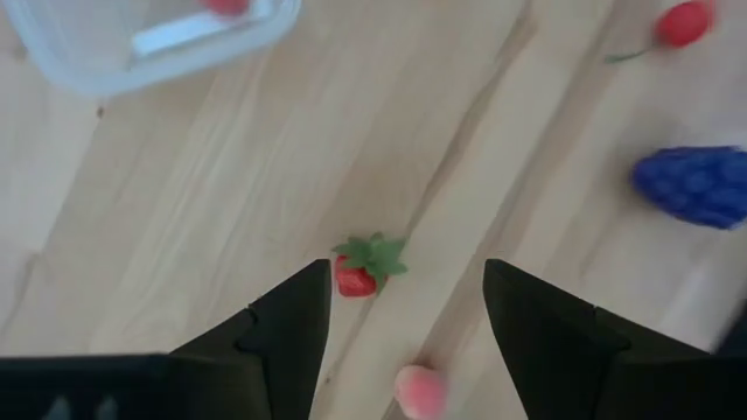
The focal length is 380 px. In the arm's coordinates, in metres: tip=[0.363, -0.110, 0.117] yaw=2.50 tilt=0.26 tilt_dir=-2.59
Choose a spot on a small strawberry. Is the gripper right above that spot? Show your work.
Small strawberry: at (356, 278)
Spot straight below the gripper: (374, 222)
Error right in the image ~ -0.011 m
Error up in the image ~ -0.030 m
Image right, in the arm's axes = (cos(yaw), sin(yaw)) = (cos(2.50), sin(2.50)) = (-0.801, 0.598)
Image up, in the arm's axes = (-sin(yaw), cos(yaw)) = (-0.598, -0.801)
Move = error right * image right + error up * image up = -0.011 * (-0.801, 0.598) + (-0.030) * (-0.598, -0.801) = (0.027, 0.017) m
Target = tip + move = (0.363, -0.110) + (0.027, 0.017) = (0.390, -0.093) m
Length of the move = sqrt(0.027**2 + 0.017**2) = 0.032 m
Lined up (within 0.02 m)? 0.032 >= 0.02, so no
